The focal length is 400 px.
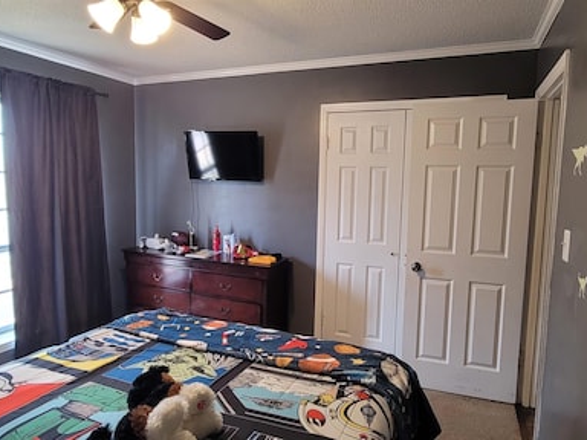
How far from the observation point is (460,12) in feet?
7.18

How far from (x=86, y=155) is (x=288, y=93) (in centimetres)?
169

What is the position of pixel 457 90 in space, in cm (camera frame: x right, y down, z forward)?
(114, -89, 278)

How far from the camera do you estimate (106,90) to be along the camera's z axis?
3.50 meters

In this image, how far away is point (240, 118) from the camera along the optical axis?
11.2 feet

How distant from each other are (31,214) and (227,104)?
1705 millimetres

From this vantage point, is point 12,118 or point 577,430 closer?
point 577,430

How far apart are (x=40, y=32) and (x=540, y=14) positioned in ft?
9.84

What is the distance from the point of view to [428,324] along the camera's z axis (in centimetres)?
280

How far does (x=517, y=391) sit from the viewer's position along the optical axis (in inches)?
104

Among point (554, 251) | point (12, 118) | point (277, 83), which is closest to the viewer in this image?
point (554, 251)

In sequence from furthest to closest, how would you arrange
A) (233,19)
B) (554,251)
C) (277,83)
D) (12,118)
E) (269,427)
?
(277,83), (12,118), (233,19), (554,251), (269,427)

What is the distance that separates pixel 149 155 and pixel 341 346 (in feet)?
9.04

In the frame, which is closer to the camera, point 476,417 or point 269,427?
point 269,427

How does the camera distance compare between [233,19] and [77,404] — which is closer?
[77,404]

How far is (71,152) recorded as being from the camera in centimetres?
310

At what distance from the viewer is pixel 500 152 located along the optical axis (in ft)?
8.24

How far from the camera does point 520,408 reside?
102 inches

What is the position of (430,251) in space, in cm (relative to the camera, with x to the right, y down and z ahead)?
(93, 21, 273)

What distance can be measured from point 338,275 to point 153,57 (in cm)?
221

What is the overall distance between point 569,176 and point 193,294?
8.75 ft

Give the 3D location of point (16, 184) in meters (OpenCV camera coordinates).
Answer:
(-1.90, -0.24, 2.76)

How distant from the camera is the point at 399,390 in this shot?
162cm
